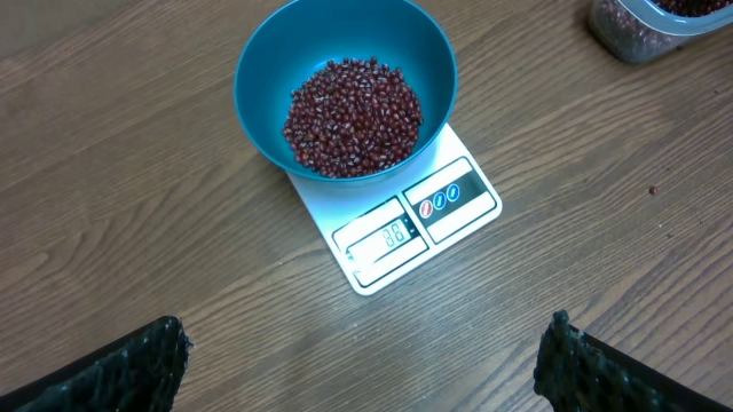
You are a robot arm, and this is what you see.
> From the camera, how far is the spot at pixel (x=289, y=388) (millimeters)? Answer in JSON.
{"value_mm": 310}
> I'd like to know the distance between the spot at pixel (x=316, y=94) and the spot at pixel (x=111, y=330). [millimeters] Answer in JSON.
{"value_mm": 282}
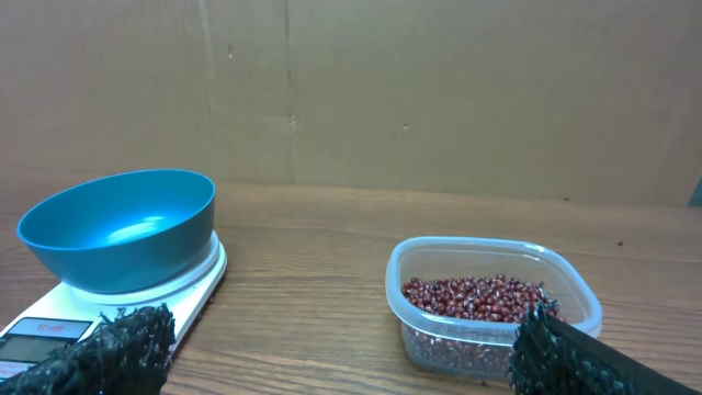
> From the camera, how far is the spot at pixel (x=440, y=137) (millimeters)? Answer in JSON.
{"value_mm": 586}
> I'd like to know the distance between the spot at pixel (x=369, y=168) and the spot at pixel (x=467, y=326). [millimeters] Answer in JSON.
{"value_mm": 406}
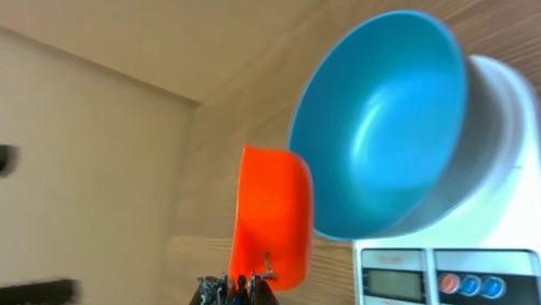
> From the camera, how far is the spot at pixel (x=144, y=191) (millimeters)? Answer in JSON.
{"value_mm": 945}
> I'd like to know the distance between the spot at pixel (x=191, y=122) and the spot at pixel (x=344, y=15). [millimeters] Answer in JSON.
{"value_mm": 622}
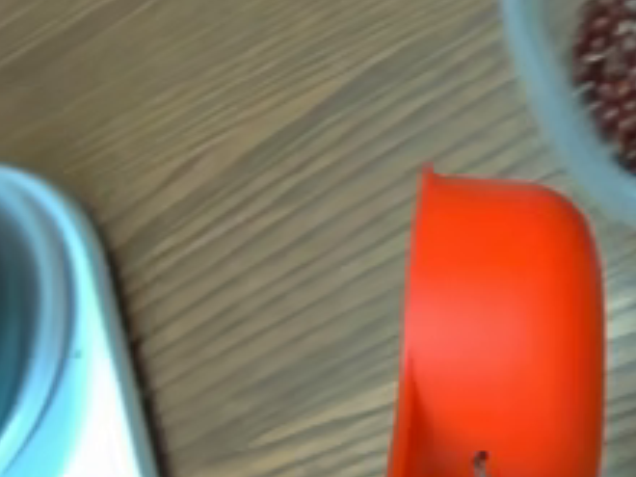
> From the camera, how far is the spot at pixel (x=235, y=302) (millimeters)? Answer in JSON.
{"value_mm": 360}
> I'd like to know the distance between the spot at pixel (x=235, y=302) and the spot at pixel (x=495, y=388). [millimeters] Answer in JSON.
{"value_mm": 245}
